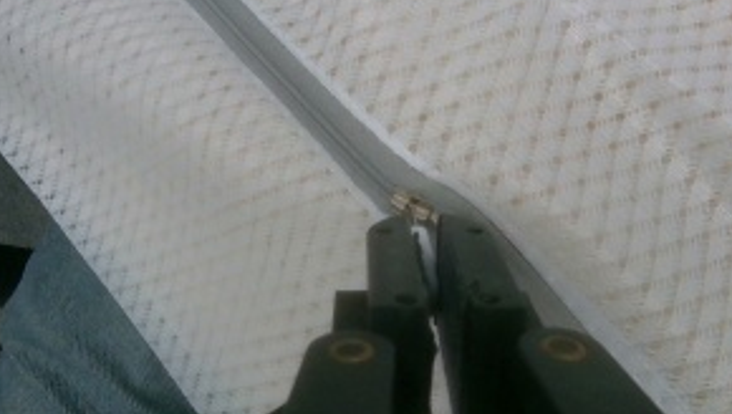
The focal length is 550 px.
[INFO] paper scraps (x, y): Can't see any paper scraps.
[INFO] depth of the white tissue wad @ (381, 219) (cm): No white tissue wad in this image.
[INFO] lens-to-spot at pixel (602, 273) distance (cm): 12.8
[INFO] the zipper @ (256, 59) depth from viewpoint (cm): 17.4
